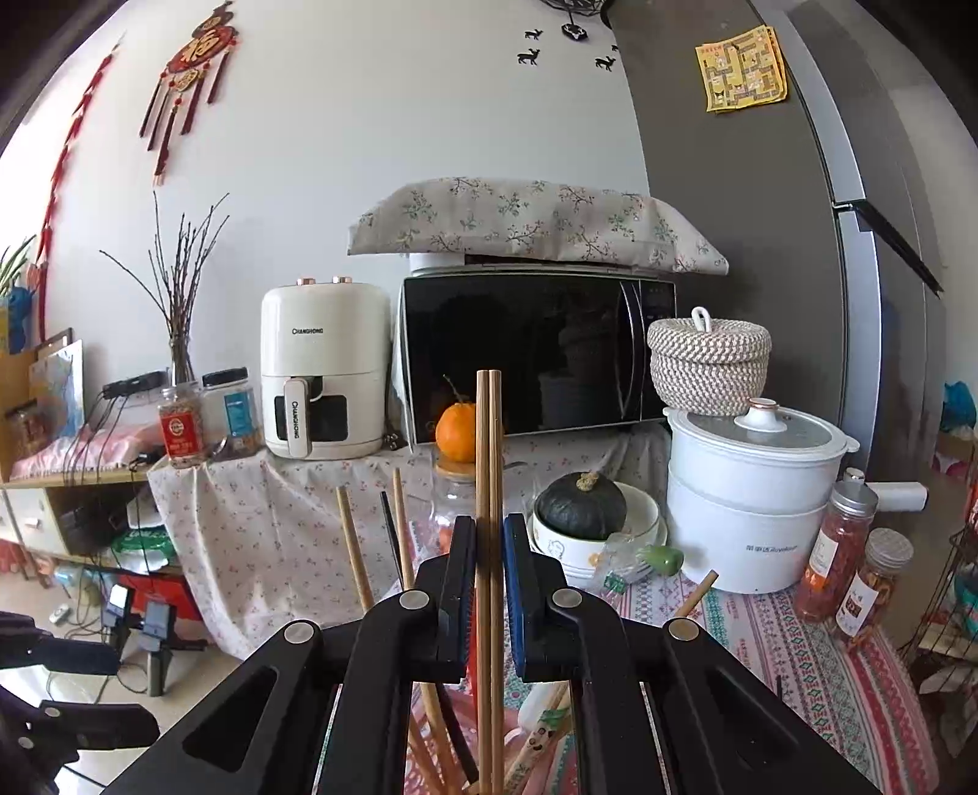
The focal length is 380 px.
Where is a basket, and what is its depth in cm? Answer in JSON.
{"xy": [708, 366], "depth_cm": 36.8}
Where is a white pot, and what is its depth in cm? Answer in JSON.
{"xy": [772, 459], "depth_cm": 27.2}
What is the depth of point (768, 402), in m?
0.349
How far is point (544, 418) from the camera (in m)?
0.580
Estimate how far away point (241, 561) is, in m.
0.537
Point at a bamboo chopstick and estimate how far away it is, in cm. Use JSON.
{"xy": [415, 749], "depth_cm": 13.6}
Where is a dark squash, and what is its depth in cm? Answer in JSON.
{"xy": [582, 506], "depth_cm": 38.9}
